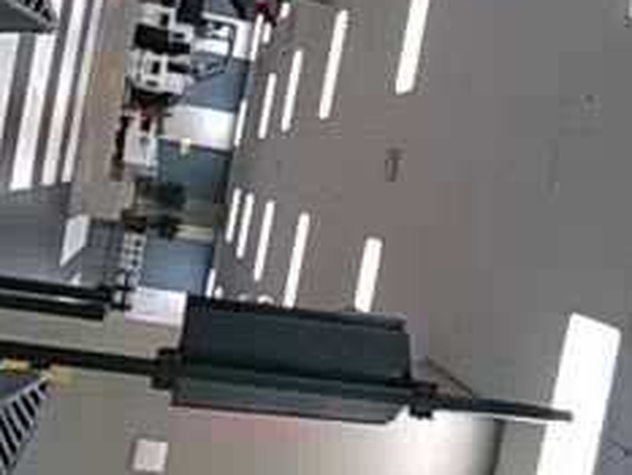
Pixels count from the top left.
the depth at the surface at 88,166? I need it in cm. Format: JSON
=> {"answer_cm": 581.2}
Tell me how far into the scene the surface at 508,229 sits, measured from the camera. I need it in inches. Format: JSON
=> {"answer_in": 113.7}
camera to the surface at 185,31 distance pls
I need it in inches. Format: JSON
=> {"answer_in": 258.0}
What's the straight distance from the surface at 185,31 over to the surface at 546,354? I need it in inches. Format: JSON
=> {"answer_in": 217.5}
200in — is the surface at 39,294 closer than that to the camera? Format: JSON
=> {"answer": true}
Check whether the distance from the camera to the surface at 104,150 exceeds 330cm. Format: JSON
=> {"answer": true}
